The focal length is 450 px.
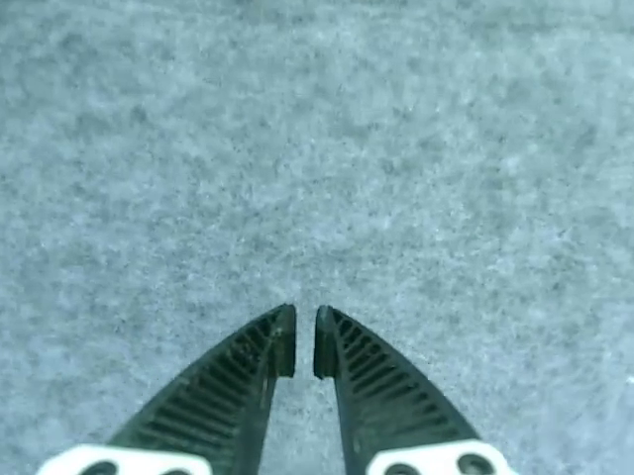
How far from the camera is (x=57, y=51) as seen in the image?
15.4 cm

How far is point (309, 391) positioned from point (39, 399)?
87 millimetres

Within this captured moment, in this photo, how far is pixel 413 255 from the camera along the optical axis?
0.489 feet

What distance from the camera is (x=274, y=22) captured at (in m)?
0.156

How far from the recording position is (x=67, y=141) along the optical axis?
0.151m

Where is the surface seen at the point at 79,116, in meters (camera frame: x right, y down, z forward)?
(-0.084, -0.041, 0.152)

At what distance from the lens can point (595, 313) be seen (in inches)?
5.82

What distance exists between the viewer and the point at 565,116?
6.07 inches

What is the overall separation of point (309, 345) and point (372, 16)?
0.115 metres

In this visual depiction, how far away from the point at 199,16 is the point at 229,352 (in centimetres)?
11.8

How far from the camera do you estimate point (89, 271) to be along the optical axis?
147 mm

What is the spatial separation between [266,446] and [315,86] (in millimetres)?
120

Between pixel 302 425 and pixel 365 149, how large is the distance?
0.093 meters

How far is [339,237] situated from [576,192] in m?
0.082

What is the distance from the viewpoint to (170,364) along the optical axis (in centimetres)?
14.5

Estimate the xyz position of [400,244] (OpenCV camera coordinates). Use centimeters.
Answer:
(2.4, 0.2, 14.9)

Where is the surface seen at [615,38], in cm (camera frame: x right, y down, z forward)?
(10.1, -7.1, 15.8)

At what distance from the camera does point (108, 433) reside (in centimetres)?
14.4
